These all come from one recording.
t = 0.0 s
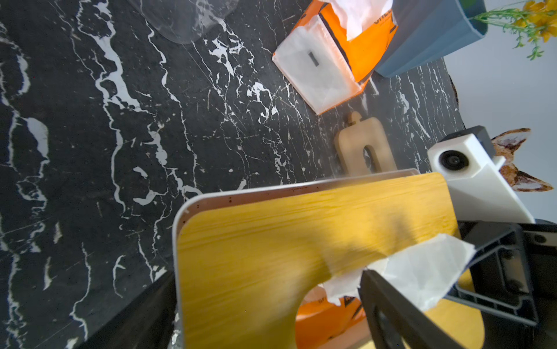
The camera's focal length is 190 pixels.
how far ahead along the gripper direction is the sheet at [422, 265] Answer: ~1.2 centimetres
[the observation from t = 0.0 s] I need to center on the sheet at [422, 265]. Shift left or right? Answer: right
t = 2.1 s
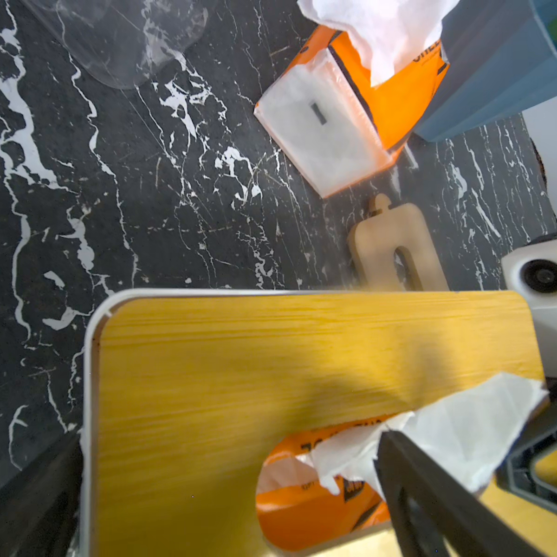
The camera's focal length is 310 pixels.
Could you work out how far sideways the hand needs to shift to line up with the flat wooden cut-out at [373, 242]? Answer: right by 12.5 centimetres
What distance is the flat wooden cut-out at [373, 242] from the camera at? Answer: ~28.1 centimetres
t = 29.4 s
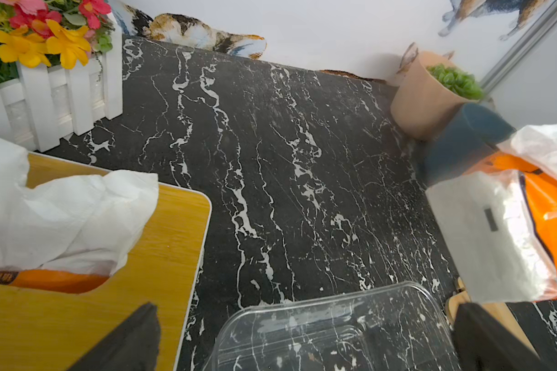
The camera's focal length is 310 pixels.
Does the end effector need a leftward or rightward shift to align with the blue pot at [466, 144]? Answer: right
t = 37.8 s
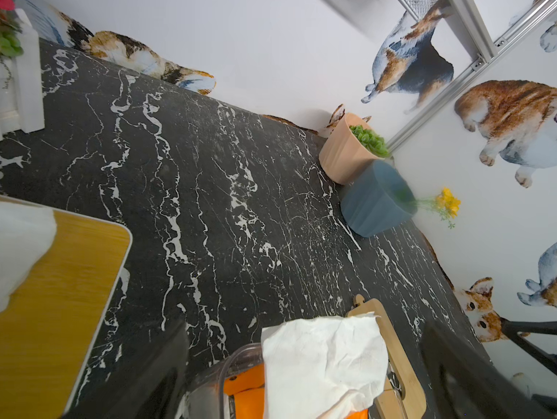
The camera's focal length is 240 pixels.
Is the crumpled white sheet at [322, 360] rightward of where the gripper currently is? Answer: yes
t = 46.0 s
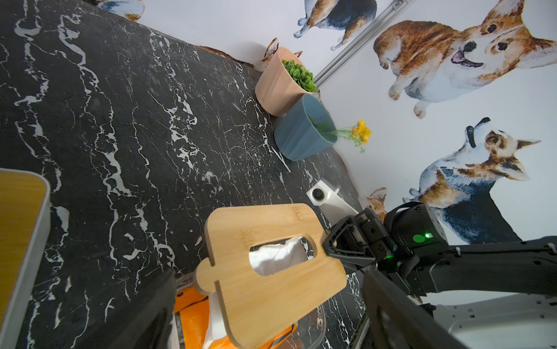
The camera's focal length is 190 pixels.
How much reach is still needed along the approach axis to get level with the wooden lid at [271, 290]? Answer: ~4.9 centimetres
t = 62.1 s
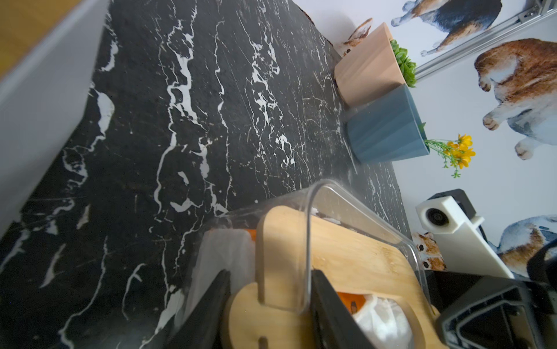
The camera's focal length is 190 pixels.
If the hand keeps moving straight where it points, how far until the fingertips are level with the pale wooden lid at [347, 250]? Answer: ~3.0 centimetres
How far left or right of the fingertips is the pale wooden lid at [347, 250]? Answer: right by 4.9 centimetres
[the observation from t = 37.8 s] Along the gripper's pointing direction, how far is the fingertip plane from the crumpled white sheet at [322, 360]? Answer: ~6.6 centimetres
